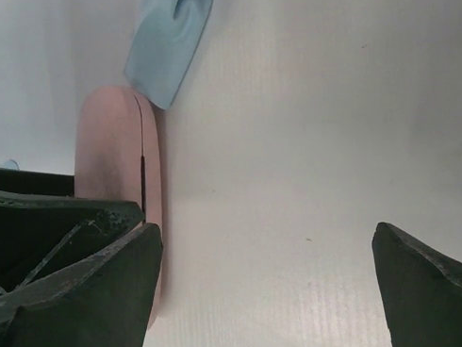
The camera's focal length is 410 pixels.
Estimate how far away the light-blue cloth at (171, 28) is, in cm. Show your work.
Real span ≈ 3.6 cm
Opposite edges: (138, 19), (200, 36)
Span in the image = √((200 − 138)² + (36 − 19)²) = 64 px
Distance from the camera = focal length × real span ÷ span in the image = 410 × 3.6 ÷ 64 = 23.1 cm
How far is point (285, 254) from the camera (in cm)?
21.1
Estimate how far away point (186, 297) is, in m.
0.255
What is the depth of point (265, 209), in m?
0.215
